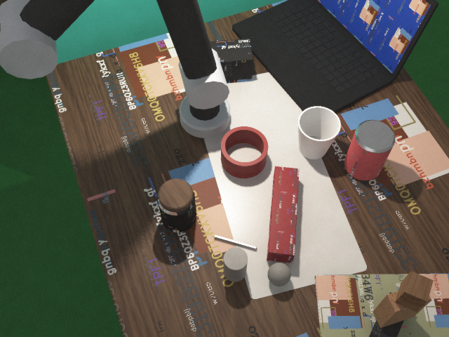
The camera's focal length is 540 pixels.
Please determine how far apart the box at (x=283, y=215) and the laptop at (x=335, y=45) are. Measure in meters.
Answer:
0.468 m
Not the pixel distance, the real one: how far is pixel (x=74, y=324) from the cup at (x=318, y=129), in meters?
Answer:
1.111 m
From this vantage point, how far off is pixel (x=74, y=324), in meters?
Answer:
1.764 m
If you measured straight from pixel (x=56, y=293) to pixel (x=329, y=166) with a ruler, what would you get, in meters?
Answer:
1.138 m
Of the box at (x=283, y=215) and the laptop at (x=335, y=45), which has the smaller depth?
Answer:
The box
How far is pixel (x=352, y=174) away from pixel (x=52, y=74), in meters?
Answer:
0.686 m
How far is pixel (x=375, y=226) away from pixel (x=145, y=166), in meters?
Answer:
0.462 m
